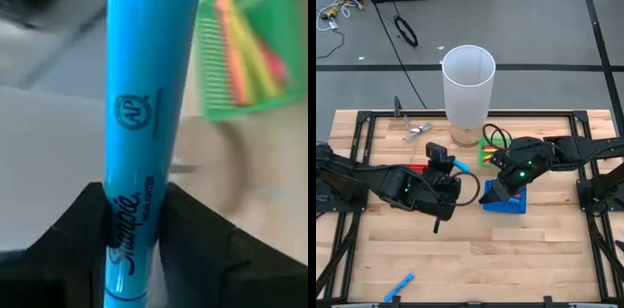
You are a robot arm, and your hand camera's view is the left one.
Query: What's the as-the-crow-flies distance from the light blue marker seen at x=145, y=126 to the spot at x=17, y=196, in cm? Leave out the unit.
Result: 24.7
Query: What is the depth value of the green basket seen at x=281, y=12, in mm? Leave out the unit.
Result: 379
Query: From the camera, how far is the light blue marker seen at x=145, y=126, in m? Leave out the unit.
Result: 0.079
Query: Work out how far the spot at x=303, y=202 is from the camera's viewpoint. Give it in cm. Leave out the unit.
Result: 41.1
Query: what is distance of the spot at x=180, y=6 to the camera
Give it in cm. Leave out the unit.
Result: 6.7
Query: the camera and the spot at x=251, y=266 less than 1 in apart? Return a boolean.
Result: false
